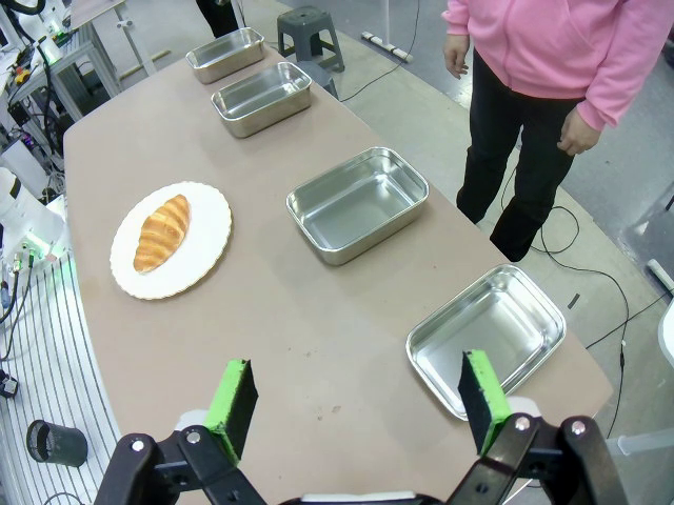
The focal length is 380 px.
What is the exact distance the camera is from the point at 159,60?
8.037ft

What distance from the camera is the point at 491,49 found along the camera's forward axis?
0.724 m

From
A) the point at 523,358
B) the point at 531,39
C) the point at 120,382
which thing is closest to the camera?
the point at 523,358

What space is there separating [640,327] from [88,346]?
190.8cm

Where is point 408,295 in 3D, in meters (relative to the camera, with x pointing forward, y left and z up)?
(0.503, -0.094, -0.047)

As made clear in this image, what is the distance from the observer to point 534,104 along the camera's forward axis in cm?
77.6

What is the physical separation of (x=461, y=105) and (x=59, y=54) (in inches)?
86.49

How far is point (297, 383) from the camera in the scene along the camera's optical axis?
459 mm

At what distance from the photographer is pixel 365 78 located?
7.266ft

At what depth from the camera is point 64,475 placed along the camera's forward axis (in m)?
0.522

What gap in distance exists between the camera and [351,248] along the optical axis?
507 mm

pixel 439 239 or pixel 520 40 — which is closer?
pixel 439 239

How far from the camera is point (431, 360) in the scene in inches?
17.83

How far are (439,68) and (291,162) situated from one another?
201.5 centimetres

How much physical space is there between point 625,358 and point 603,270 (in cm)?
40.3

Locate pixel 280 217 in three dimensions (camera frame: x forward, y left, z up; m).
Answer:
(0.590, 0.090, 0.067)

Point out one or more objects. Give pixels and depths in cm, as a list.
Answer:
- bread (163, 231): 55.2 cm

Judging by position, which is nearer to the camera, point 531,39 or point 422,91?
point 531,39
